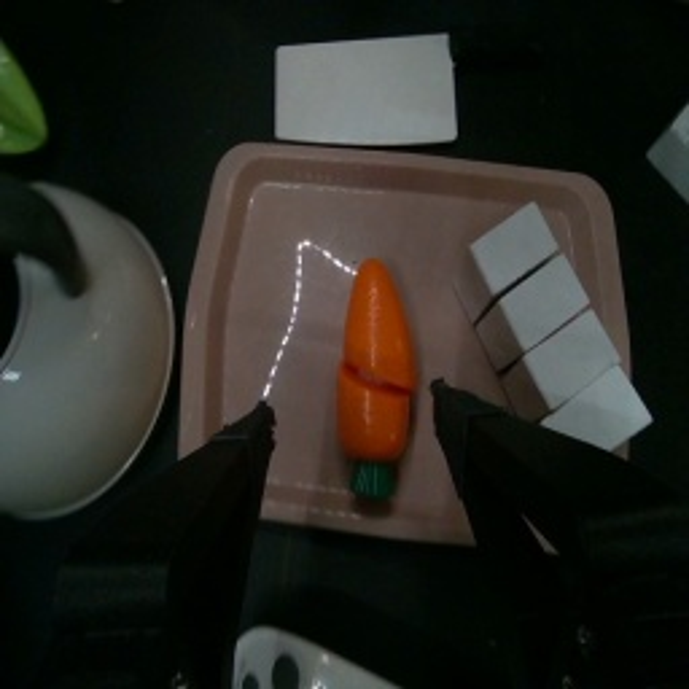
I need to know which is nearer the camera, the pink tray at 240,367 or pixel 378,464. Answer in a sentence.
The pink tray at 240,367 and pixel 378,464 differ in depth, and the closer of them is pixel 378,464.
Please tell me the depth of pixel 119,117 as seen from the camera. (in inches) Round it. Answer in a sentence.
The depth of pixel 119,117 is 9 in.
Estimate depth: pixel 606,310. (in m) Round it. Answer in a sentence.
The distance between the lens and pixel 606,310 is 0.20 m.
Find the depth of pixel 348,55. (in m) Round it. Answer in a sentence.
The estimated depth of pixel 348,55 from the camera is 0.23 m.
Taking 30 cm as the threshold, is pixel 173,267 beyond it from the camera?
no
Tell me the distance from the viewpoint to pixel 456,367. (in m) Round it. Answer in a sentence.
Pixel 456,367 appears at a camera distance of 0.20 m.
